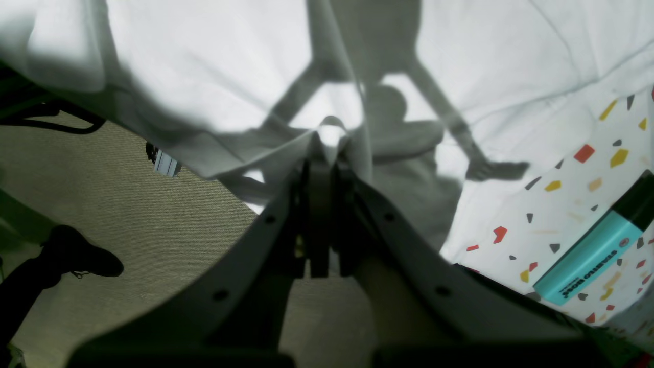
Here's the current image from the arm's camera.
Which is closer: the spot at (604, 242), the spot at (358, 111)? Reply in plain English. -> Of the spot at (604, 242) and the spot at (358, 111), nearest the camera position is the spot at (358, 111).
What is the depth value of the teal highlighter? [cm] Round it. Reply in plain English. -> The camera is separated from the teal highlighter by 17 cm.
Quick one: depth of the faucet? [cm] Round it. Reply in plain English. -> There isn't a faucet in this view.
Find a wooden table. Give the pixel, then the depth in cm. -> The camera can't see the wooden table from here.
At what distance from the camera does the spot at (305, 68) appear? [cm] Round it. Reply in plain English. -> The spot at (305, 68) is at a depth of 11 cm.
